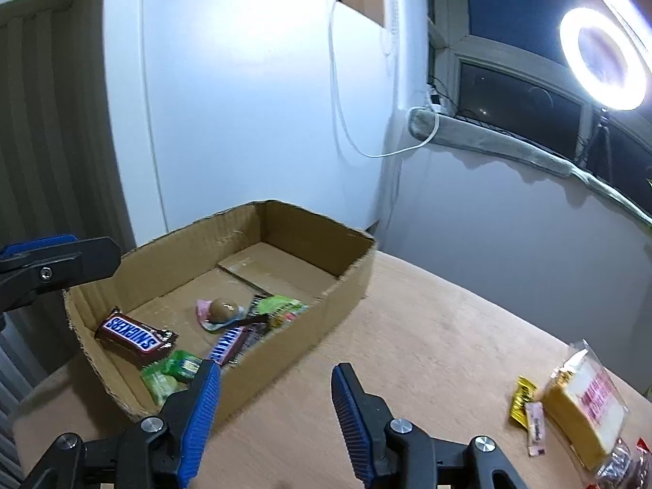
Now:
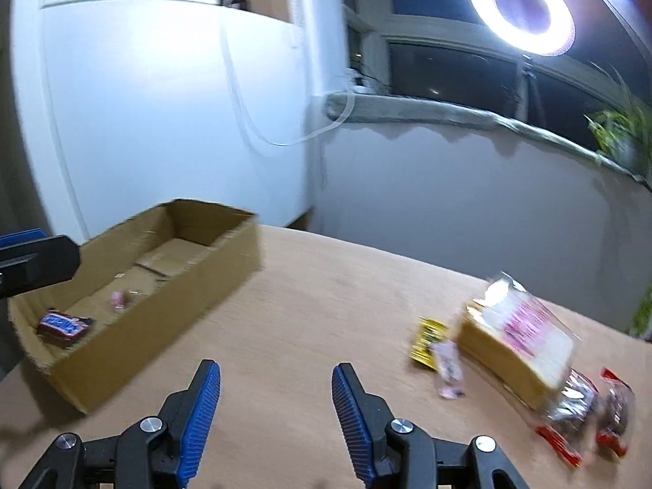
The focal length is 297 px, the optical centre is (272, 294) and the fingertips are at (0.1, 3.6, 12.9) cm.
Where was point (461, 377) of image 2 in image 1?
[544, 436]
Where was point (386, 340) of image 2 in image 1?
[490, 395]
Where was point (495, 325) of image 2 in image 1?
[577, 393]
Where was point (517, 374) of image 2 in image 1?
[583, 438]
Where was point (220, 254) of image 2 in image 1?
[346, 284]
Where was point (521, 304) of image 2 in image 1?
[595, 374]
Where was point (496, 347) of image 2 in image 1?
[575, 413]
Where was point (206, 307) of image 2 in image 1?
[317, 337]
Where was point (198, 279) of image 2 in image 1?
[323, 310]
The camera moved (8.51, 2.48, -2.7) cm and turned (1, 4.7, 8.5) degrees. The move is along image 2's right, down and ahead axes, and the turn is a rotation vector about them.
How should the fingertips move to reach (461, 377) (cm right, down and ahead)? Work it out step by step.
In image 1: (544, 436)
Lens distortion: too large to triangulate
Depth by eye ≈ 19.3 cm
Right of the camera ≈ 15.0 cm
Down from the camera ≈ 6.6 cm
From the fingertips = (right, down, depth) − fingertips = (15.0, 6.6, 19.3) − (0.1, 3.6, 12.9) = (14.9, 3.0, 6.4) cm
Would the fingertips close on that exact spot? no
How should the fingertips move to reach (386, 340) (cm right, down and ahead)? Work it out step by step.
In image 1: (490, 395)
Lens distortion: too large to triangulate
Depth by eye ≈ 23.5 cm
Right of the camera ≈ 9.6 cm
Down from the camera ≈ 3.9 cm
From the fingertips = (right, down, depth) − fingertips = (9.6, 3.9, 23.5) − (0.1, 3.6, 12.9) = (9.5, 0.3, 10.6) cm
Would the fingertips close on that exact spot? no
